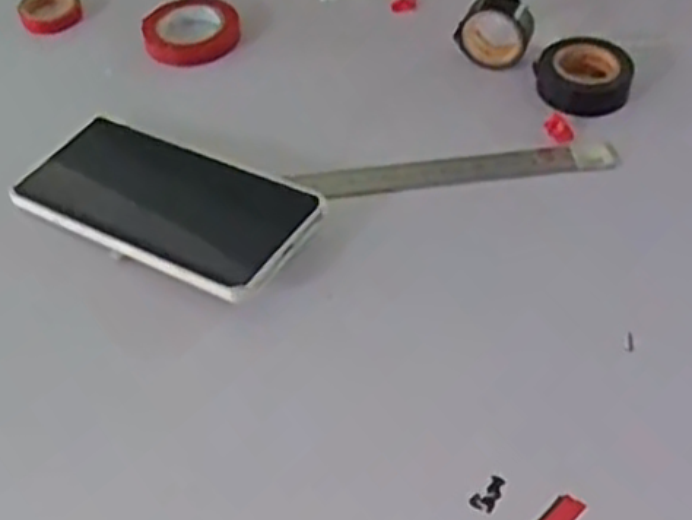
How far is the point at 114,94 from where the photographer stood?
61.5 cm

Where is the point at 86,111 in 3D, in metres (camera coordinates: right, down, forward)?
(-0.161, -0.092, 0.608)

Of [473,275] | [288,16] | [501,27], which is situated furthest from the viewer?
[288,16]

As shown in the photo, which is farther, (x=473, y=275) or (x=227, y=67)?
(x=227, y=67)

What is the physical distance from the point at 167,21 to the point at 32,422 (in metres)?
0.268

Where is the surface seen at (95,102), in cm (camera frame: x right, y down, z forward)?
(-15.6, -9.8, 61.2)

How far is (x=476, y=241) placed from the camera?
529 millimetres

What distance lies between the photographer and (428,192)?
52.5 centimetres

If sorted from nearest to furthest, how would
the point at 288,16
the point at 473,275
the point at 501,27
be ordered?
1. the point at 473,275
2. the point at 501,27
3. the point at 288,16

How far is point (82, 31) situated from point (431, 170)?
26.7cm

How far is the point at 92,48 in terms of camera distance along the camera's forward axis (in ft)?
2.101

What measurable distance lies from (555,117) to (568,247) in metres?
0.074

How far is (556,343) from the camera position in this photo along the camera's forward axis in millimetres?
528

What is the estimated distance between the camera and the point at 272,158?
1.847ft

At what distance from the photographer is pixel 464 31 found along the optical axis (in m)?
0.616

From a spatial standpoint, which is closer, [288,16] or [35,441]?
[35,441]

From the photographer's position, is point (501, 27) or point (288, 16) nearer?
point (501, 27)

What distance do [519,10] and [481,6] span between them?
2.4cm

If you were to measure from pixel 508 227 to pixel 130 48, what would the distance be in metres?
0.276

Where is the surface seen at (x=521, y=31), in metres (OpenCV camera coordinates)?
(0.103, -0.134, 0.589)

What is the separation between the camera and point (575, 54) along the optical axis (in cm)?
60.3

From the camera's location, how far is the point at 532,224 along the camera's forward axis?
53.7cm
